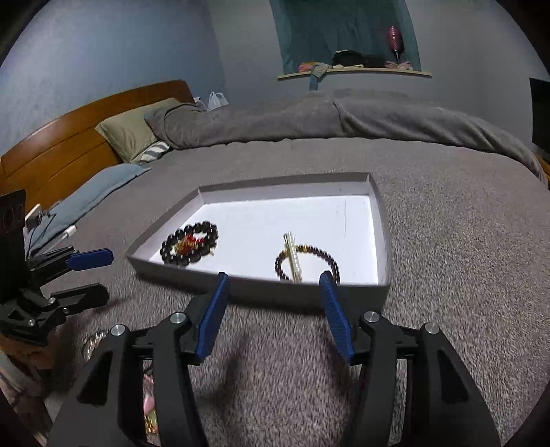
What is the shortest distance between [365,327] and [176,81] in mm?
2092

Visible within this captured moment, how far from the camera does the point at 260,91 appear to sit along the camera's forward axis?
2040mm

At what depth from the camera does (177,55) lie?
138.7cm

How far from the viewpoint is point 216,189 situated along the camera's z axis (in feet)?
1.162

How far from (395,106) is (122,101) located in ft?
5.309

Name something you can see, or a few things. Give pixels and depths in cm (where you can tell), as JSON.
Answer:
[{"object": "shallow white tray", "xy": [374, 240], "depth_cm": 20.0}, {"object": "rolled duvet", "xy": [309, 117], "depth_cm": 63.5}, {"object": "wooden headboard", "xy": [68, 137]}, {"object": "grey blanket", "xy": [447, 240], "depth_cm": 17.0}]

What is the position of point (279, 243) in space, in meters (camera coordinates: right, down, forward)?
(0.009, 0.020, 0.236)

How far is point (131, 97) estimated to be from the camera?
1.081 meters

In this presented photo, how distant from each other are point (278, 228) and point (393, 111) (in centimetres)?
54.8

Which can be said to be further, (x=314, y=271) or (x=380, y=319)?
(x=314, y=271)

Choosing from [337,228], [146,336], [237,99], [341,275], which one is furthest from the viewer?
[237,99]

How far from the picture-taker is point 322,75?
168.9cm

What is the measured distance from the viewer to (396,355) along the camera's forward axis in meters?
0.050

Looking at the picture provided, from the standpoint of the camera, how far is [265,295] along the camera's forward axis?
0.157 m

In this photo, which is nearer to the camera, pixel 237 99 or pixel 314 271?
pixel 314 271

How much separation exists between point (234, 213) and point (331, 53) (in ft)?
8.886

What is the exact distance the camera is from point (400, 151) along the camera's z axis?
41.9 cm

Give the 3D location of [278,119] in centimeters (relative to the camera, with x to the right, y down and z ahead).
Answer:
(2.2, -38.1, 69.5)
